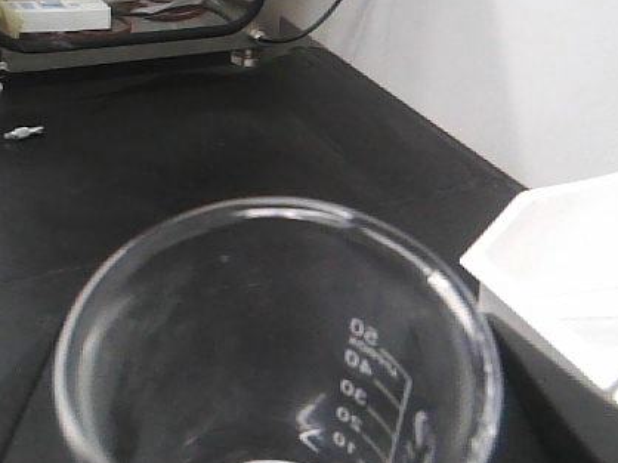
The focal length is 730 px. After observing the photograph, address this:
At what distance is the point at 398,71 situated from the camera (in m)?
1.063

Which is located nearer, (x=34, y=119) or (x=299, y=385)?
(x=299, y=385)

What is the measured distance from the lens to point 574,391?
9.5cm

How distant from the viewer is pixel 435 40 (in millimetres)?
981

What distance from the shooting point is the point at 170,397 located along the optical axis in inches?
4.59

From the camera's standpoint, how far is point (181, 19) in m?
1.107

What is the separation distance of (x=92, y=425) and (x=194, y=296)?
0.029 metres

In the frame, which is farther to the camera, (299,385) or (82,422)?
(299,385)

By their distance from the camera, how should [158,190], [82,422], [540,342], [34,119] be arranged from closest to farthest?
[82,422]
[540,342]
[158,190]
[34,119]

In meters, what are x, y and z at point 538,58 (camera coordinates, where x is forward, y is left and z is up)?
(0.838, -0.262, 0.198)

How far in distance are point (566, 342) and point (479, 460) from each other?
50.2 centimetres

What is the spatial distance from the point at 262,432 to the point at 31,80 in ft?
3.185

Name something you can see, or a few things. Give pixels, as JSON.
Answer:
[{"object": "beaker", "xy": [281, 385]}]

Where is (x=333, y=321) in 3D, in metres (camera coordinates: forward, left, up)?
(0.118, -0.004, -0.014)

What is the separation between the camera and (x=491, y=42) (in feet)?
2.937

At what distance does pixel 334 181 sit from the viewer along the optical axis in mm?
857

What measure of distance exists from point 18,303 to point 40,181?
202mm

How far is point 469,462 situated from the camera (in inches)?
3.53
